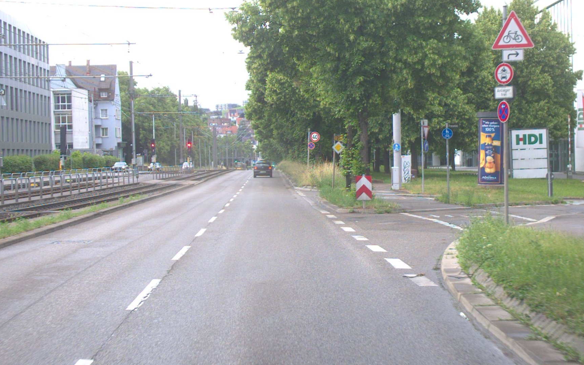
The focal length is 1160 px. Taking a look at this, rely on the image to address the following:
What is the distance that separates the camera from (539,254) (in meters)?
14.4

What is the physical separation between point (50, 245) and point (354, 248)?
18.6 feet

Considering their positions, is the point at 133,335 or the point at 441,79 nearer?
the point at 133,335

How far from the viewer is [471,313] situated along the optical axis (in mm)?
12190

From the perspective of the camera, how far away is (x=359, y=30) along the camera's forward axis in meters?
37.2

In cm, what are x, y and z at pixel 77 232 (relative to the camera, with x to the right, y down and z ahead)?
(-470, 108, 2536)

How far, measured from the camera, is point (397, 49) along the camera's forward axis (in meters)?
37.6

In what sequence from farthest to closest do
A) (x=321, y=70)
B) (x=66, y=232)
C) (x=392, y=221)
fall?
(x=321, y=70), (x=392, y=221), (x=66, y=232)

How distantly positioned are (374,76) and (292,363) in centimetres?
2910

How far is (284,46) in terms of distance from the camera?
38.6 metres

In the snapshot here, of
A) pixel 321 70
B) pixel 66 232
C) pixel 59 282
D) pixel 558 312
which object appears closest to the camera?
pixel 558 312

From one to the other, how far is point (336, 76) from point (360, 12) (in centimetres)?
347

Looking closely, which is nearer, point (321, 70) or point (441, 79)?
point (441, 79)

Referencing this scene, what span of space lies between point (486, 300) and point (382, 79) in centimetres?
2589

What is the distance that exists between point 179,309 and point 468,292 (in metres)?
3.27

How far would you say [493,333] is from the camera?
10684mm

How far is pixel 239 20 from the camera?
38.8 m

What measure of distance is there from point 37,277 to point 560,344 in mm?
8192

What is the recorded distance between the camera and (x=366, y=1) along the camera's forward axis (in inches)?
1461

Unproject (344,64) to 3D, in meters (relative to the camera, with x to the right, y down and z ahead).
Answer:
(1.72, -3.80, 37.79)

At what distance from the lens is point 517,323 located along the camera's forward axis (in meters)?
10.6

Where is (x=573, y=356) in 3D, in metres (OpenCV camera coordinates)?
(2.12, 1.30, 8.75)

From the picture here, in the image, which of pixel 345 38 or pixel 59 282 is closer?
pixel 59 282
